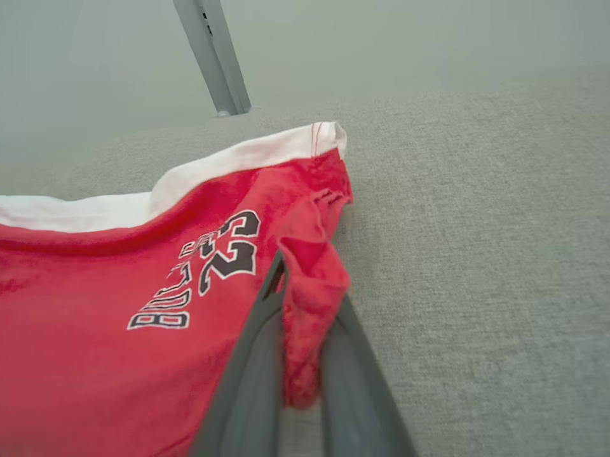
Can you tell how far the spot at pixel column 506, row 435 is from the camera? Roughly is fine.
about 11 centimetres
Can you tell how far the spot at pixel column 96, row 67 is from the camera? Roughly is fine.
about 57 centimetres
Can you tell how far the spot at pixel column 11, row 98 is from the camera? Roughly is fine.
about 62 centimetres
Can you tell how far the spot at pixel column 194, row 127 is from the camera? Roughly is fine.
about 32 centimetres
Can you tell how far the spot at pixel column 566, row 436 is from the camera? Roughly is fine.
about 11 centimetres
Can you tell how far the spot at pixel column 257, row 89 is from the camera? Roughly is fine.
about 59 centimetres
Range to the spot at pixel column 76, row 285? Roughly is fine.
about 16 centimetres
